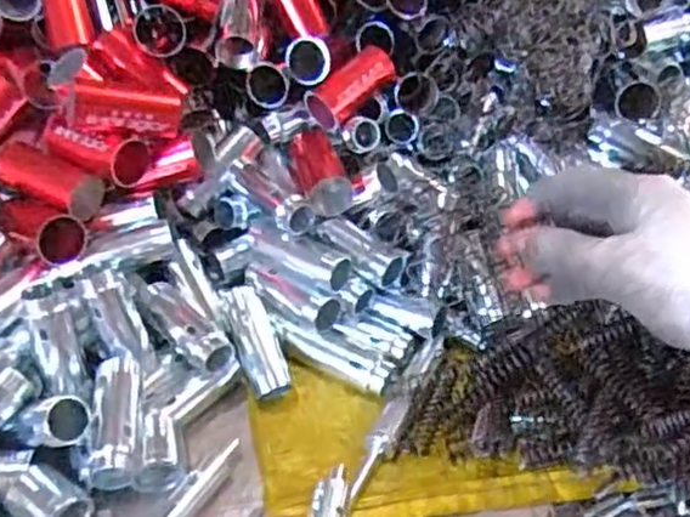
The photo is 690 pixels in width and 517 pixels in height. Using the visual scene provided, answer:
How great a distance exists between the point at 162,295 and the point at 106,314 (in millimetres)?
49

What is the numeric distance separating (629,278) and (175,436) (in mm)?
257

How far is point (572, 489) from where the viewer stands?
41.1cm

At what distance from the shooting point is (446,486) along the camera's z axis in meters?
0.41

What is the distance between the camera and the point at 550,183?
1.294ft

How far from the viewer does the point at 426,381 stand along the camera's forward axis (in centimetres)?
45.2

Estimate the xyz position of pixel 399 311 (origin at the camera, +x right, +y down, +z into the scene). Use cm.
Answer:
(3.5, 3.5, 48.9)

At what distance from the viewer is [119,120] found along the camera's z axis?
0.45m

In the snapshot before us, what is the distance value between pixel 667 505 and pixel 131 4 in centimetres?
45.7

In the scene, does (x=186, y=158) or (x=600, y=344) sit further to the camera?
(x=186, y=158)

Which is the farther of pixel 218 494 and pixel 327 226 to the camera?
pixel 327 226

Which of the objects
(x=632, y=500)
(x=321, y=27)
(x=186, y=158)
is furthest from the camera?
(x=321, y=27)

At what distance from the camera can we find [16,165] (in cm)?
47.9

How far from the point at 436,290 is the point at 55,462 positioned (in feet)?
0.81

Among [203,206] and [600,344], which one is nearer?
[600,344]

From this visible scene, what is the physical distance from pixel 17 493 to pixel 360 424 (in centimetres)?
18.6

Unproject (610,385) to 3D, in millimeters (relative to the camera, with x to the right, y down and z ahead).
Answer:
(152, 73, 422)

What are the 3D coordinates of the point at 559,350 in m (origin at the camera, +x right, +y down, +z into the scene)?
(0.125, 0.053, 0.430)

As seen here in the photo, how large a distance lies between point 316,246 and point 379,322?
0.211ft

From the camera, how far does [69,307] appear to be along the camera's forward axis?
419mm

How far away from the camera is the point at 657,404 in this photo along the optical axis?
1.370 ft

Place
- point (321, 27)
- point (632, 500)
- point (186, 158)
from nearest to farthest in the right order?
point (632, 500), point (186, 158), point (321, 27)

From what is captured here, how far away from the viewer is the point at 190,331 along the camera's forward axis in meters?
0.44
